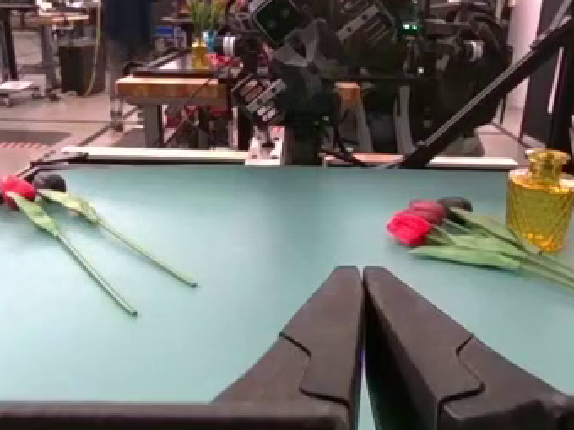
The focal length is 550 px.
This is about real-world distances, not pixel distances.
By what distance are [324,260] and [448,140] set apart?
0.319 metres

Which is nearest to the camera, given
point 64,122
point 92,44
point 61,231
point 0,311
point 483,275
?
point 0,311

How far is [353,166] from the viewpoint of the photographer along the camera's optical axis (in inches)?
32.43

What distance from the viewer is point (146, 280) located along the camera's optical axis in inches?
19.72

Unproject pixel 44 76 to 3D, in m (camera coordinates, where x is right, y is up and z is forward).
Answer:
(-2.528, 1.454, 5.808)

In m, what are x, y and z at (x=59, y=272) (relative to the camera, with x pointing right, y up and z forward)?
(-0.209, -0.053, 0.518)

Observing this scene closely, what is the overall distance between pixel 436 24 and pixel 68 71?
4870mm

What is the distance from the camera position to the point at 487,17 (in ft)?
5.894

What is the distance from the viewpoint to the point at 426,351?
0.228ft

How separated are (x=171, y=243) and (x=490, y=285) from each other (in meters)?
0.317

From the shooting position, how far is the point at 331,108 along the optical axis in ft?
2.408

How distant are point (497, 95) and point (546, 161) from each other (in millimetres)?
196

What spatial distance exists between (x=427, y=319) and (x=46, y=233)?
58.2 centimetres

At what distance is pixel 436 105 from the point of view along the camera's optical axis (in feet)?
6.590

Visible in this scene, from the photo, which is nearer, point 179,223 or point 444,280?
point 444,280

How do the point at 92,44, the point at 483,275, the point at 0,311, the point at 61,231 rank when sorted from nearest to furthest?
the point at 0,311 < the point at 483,275 < the point at 61,231 < the point at 92,44

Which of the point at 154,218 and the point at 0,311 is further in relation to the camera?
the point at 154,218

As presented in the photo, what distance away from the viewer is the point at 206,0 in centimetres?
213.9

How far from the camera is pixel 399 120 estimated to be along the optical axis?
2.027 m

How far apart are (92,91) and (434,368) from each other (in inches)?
248.16

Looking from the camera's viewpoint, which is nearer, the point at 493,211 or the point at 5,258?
the point at 5,258

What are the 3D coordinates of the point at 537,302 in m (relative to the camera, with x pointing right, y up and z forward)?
(0.220, -0.077, 0.469)

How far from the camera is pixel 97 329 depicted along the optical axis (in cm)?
43.2
